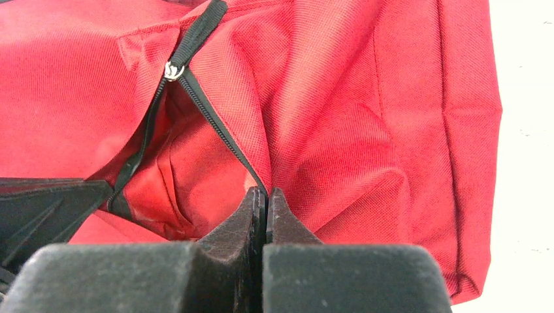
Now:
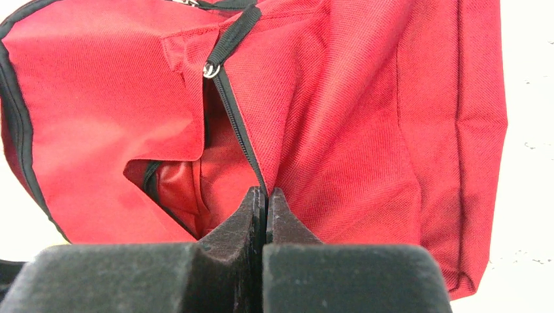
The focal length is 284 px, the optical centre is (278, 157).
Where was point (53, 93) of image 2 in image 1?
[0, 111]
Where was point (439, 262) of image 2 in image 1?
[438, 262]
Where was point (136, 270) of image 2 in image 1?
on the gripper
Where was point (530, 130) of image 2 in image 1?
[522, 114]
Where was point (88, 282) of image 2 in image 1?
on the gripper
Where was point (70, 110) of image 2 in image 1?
[24, 128]
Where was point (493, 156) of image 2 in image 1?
[487, 148]
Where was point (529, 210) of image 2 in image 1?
[524, 197]
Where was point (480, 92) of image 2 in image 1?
[471, 79]
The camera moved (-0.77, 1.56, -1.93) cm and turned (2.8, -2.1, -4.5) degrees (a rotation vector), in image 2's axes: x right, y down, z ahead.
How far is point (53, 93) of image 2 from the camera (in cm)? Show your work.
Match in image 1: (0, 111)
Lens distortion: small
Without the rotation = (0, 111) rotated by (-2.8, 2.1, 4.5) degrees = (26, 106)
Parallax in x = 26 - 53 = -27 px
Pixels from centre = 26 - 278 = -252 px
Depth = (focal length * move right - pixels from centre * move ahead) / parallax = (284 * (-0.77) - (-252) * (-1.93)) / (-27) = (-218.68 - 486.36) / (-27) = -705.04 / (-27) = 26.1 cm
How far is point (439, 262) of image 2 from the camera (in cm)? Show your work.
Match in image 1: (438, 262)
Lens distortion: small
Without the rotation = (438, 262) rotated by (-2.8, 2.1, 4.5) degrees = (446, 294)
Parallax in y = 294 - 262 = 32 px
Pixels from centre = 294 - 157 = 137 px
Depth = (focal length * move down - pixels from centre * move ahead) / parallax = (284 * 1.56 - 137 * (-1.93)) / 32 = (443.04 - (-264.41)) / 32 = 707.45 / 32 = 22.1 cm
